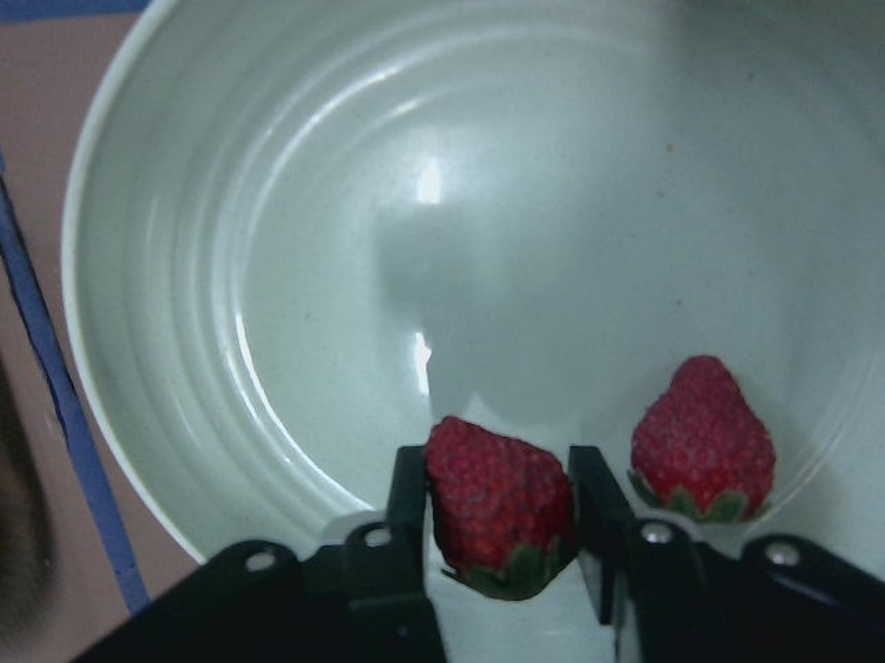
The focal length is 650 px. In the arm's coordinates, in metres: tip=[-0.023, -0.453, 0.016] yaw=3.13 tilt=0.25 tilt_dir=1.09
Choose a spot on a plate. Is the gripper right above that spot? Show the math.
Plate: pixel (512, 263)
Spot straight below the gripper: (500, 485)
Gap right in the picture ≈ 0.002 m
Gap up in the picture ≈ 0.054 m
Picture right, in the arm's axes = (cos(yaw), sin(yaw)) = (cos(3.13), sin(3.13)) = (-1.000, 0.012)
Picture up, in the arm's axes = (-sin(yaw), cos(yaw)) = (-0.012, -1.000)
Move = gap right × picture right + gap up × picture up = 0.002 × (-1.000, 0.012) + 0.054 × (-0.012, -1.000) = (-0.003, -0.054) m
Goal = tip + move = (-0.023, -0.453) + (-0.003, -0.054) = (-0.026, -0.507) m
Length of the move = √((-0.003)² + (-0.054)²) = 0.054 m
Lined up (within 0.02 m)? 0.054 ≥ 0.02, so no
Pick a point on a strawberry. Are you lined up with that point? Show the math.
Strawberry: pixel (501, 502)
Spot straight below the gripper: (500, 485)
Gap right in the picture ≈ 0.002 m
Gap up in the picture ≈ 0.015 m (measured parallel to the ground, though from here the point appears below the landing spot)
Picture right, in the arm's axes = (cos(yaw), sin(yaw)) = (cos(3.13), sin(3.13)) = (-1.000, 0.012)
Picture up, in the arm's axes = (-sin(yaw), cos(yaw)) = (-0.012, -1.000)
Move = gap right × picture right + gap up × picture up = 0.002 × (-1.000, 0.012) + 0.015 × (-0.012, -1.000) = (-0.002, -0.015) m
Goal = tip + move = (-0.023, -0.453) + (-0.002, -0.015) = (-0.025, -0.468) m
Length of the move = √((-0.002)² + (-0.015)²) = 0.015 m
Lined up (within 0.02 m)? 0.015 < 0.02, so yes
